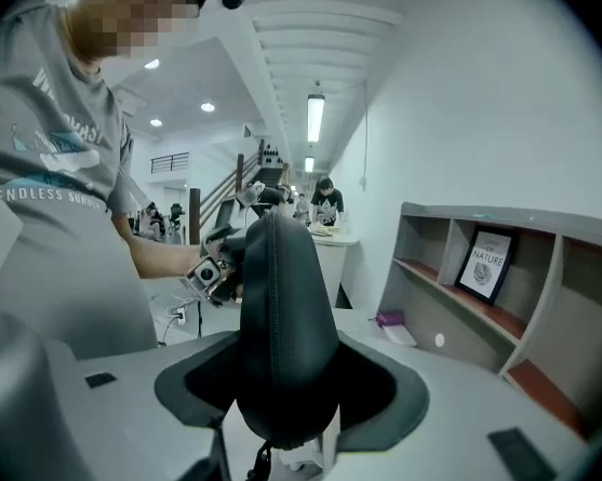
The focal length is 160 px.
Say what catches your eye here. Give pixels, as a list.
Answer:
- dark strap [256, 475]

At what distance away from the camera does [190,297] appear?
1.42 meters

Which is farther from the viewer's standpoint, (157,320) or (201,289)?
(157,320)

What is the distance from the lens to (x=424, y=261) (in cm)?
65.5

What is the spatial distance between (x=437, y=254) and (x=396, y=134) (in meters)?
0.90

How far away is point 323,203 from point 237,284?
2.22 metres

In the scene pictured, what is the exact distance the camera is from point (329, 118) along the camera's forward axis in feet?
7.87

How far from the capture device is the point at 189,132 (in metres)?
3.94

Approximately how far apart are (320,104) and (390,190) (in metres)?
1.36

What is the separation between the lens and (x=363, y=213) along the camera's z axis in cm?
162.3

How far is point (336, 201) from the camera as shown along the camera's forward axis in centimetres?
227.7

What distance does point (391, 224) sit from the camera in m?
1.04

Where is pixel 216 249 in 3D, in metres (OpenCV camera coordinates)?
(-0.129, 0.012, 0.232)

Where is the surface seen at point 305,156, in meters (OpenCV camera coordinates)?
(0.137, -2.268, 4.181)

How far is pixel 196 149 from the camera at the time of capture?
269.2 cm

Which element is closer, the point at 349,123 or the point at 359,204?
the point at 359,204

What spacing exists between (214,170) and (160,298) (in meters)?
3.15

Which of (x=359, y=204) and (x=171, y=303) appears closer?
(x=171, y=303)
